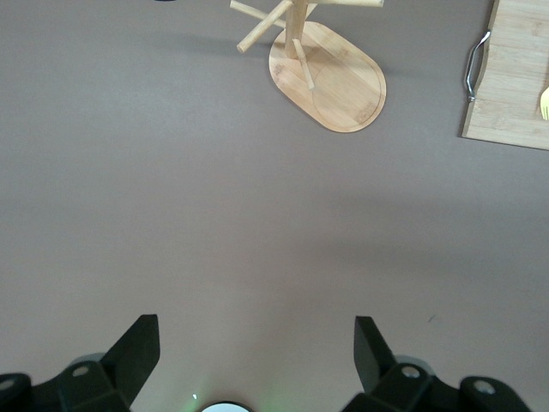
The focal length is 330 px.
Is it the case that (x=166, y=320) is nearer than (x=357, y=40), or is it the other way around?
(x=357, y=40)

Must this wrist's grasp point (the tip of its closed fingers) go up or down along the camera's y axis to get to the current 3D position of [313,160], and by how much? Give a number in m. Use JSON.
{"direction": "up", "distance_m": 0.151}

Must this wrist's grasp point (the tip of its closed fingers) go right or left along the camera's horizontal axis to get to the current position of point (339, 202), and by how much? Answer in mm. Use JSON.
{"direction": "right", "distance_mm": 126}

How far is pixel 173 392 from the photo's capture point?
700mm

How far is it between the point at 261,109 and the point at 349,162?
0.610 feet

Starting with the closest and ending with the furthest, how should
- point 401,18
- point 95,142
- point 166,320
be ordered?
point 401,18 → point 95,142 → point 166,320

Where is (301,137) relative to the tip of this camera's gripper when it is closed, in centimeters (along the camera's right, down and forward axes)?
(5.4, -19.2, 43.6)

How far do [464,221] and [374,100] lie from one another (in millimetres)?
285

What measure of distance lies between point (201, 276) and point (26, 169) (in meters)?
0.381

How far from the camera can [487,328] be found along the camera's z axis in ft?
2.180

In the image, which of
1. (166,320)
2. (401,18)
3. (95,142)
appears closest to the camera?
(401,18)

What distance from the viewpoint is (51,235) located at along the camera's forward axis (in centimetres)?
63.7

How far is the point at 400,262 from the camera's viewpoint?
642 mm

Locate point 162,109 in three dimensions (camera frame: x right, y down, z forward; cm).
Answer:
(-20.5, -17.9, 59.3)

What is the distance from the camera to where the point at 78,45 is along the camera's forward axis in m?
0.573

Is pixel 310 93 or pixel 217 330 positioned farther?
pixel 217 330

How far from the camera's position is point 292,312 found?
663 mm

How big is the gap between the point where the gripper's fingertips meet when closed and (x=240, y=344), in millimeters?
559

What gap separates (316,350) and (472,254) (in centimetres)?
36.1

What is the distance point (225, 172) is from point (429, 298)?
467 mm

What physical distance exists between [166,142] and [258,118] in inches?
6.81

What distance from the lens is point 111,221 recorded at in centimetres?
63.2

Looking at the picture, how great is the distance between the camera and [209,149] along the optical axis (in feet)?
1.985

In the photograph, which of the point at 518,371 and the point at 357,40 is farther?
the point at 518,371

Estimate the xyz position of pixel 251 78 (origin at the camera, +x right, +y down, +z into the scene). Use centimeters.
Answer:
(-4.5, -23.0, 58.2)

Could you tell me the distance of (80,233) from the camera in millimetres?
636

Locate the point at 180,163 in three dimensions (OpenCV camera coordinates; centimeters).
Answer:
(-17.7, -8.5, 61.0)
